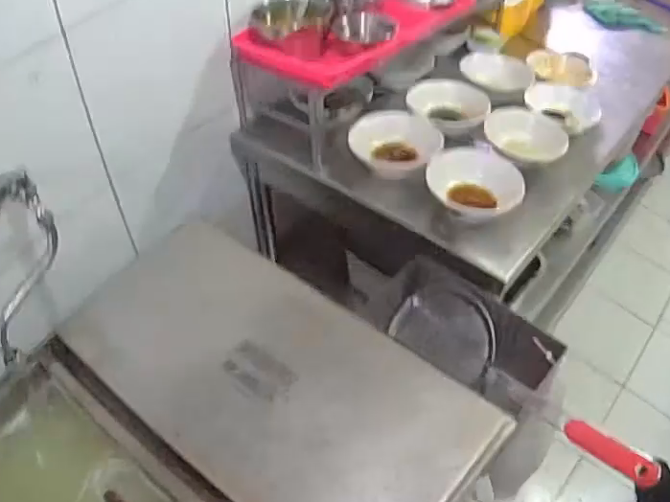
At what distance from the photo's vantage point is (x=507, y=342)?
843 millimetres

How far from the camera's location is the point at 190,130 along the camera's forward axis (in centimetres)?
105.2

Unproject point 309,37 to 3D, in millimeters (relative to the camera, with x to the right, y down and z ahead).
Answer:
(-47, -377, 989)

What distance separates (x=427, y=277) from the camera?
92.8 centimetres

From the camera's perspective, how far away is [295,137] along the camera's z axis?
106.4 cm

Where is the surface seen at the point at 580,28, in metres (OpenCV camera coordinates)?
(0.652, -0.636, 1.441)

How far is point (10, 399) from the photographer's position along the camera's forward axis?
769 mm

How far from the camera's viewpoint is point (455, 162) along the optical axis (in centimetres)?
96.6

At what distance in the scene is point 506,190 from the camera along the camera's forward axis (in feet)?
3.13

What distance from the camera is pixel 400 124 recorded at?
1.06 meters

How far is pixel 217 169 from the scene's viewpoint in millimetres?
1144

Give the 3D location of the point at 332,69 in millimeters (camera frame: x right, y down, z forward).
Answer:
(-6, -315, 986)
